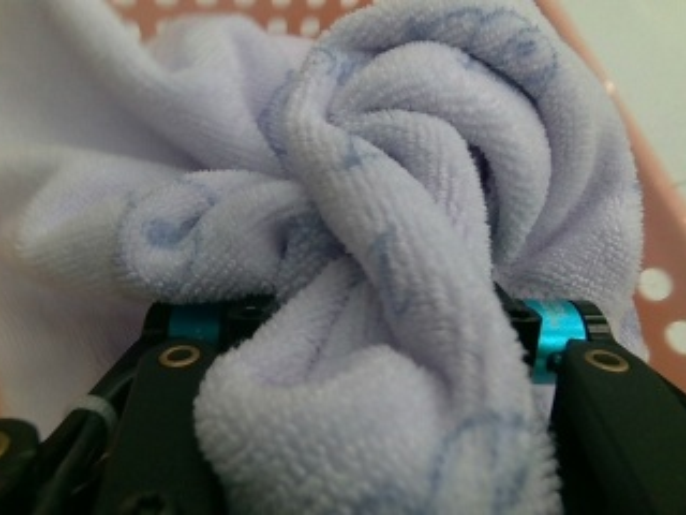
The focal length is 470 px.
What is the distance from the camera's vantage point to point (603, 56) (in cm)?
30.1

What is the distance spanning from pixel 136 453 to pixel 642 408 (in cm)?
6.9

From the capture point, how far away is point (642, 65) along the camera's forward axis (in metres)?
0.308

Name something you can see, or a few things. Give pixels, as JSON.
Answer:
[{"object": "towel", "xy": [369, 322]}]

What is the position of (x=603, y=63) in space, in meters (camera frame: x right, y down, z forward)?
(0.163, -0.122, 0.298)

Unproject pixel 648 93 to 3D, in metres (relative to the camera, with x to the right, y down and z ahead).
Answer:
(0.189, -0.102, 0.297)

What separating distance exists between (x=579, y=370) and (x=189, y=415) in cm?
6.0

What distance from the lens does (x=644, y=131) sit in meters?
0.279

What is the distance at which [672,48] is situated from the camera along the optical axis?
32.7 cm

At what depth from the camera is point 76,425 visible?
65 millimetres

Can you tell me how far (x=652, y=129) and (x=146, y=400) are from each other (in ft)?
1.037

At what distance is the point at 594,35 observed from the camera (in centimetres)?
31.0

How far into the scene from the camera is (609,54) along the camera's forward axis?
0.304m

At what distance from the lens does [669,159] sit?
274 millimetres
